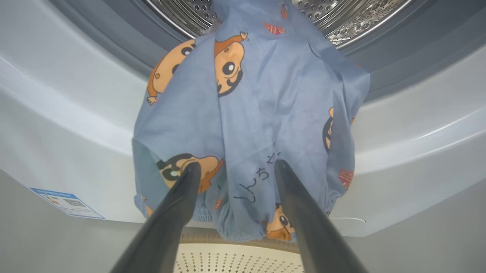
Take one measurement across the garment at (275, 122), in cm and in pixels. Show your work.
Real size ≈ 14.8 cm
Edge pixels: (143, 99), (351, 136)
Size in the image = √((351 − 143)² + (136 − 99)²) = 211 px
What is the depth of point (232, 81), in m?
0.109
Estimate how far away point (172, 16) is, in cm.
18.3
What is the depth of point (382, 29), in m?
0.151
